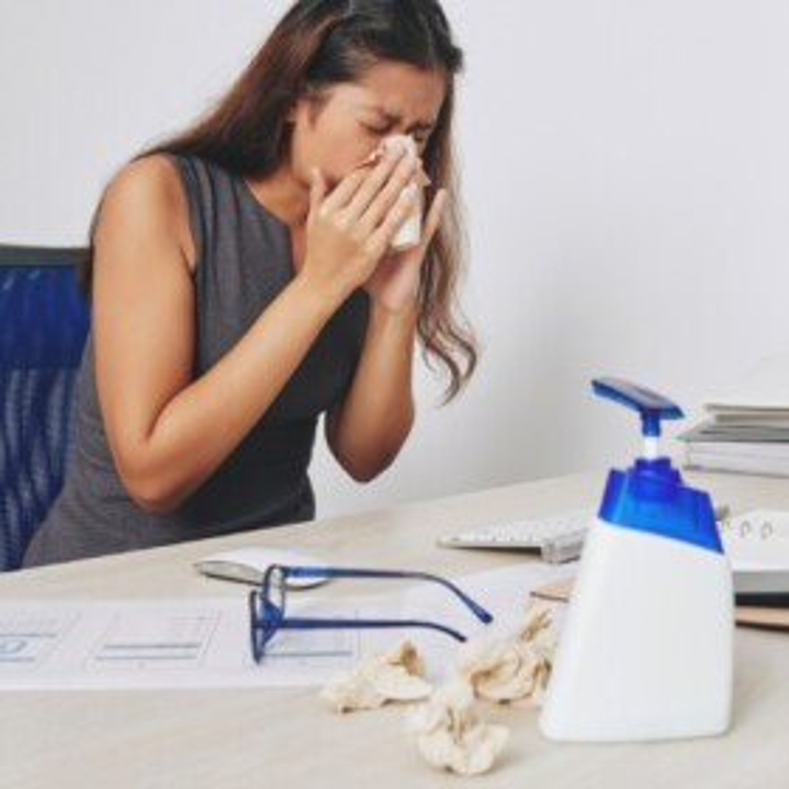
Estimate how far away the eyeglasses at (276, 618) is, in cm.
70.5
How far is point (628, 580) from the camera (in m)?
0.521
